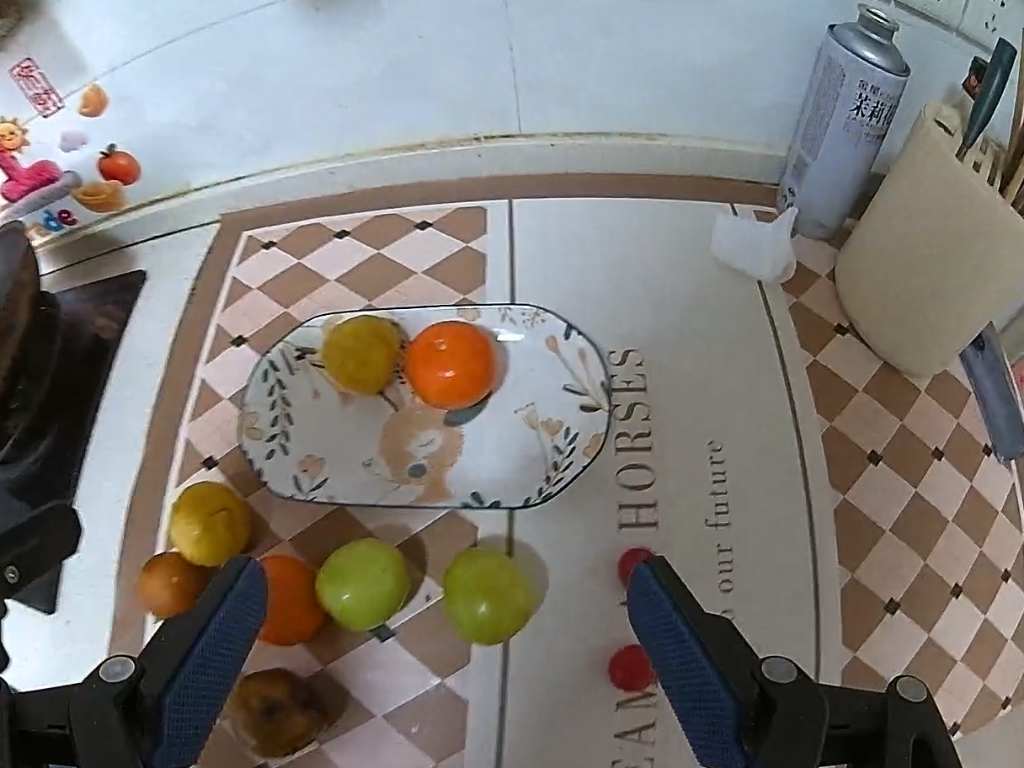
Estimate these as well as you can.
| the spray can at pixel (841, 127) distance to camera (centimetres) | 29 |
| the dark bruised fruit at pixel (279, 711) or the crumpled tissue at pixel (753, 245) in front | dark bruised fruit |
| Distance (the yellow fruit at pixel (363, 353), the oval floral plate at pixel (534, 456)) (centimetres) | 14 |
